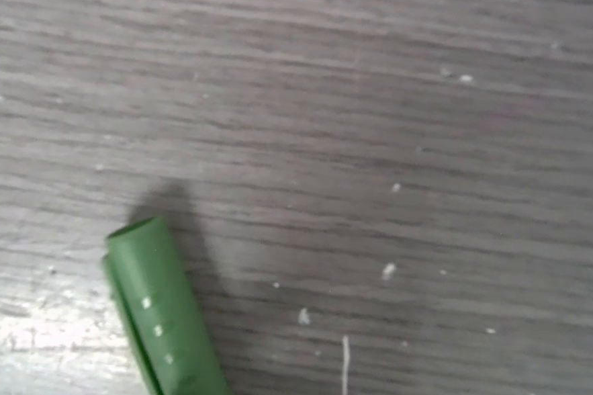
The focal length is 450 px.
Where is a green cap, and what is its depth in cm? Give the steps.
Position in the image: (156, 301)
Endpoints: (140, 370), (211, 344)
Size in the image = √((211 − 140)² + (370 − 344)²) = 76 px
Physical size ≈ 1.6 cm
Depth = focal length × physical size ÷ size in the image = 450 × 1.6 ÷ 76 = 9.5 cm
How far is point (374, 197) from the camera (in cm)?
9.7
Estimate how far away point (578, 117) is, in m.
0.092
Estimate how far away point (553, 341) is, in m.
0.099
